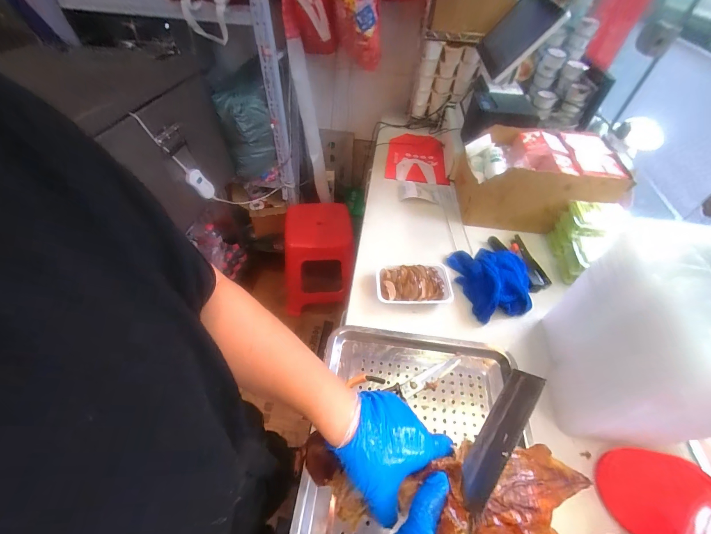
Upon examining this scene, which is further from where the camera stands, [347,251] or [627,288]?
[347,251]

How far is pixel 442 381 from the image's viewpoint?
535mm

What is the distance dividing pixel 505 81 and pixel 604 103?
0.249 m

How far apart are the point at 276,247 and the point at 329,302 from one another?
0.400 meters

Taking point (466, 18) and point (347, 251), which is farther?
point (347, 251)

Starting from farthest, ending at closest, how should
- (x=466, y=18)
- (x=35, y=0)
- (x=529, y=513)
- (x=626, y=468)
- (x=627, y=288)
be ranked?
(x=35, y=0), (x=466, y=18), (x=626, y=468), (x=627, y=288), (x=529, y=513)

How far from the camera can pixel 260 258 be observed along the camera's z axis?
5.243ft

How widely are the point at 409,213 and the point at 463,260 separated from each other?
238 millimetres

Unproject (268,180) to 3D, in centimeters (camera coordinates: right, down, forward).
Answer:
(-39.5, -39.1, 138.4)

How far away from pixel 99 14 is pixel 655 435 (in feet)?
6.283

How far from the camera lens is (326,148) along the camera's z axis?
1.643m

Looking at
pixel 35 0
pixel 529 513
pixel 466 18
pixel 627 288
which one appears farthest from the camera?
pixel 35 0

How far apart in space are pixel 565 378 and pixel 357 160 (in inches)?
52.88

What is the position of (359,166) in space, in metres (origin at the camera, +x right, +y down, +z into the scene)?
(0.021, -0.532, 1.614)

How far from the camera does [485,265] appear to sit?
686mm

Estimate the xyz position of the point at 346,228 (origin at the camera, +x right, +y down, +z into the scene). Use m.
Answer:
(-0.040, -0.167, 1.307)

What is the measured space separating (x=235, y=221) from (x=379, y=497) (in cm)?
141.6

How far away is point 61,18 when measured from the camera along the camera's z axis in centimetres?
111.2

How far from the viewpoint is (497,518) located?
272 millimetres

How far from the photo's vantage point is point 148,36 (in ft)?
3.716

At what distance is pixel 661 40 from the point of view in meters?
0.630

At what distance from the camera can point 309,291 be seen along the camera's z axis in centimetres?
144.7
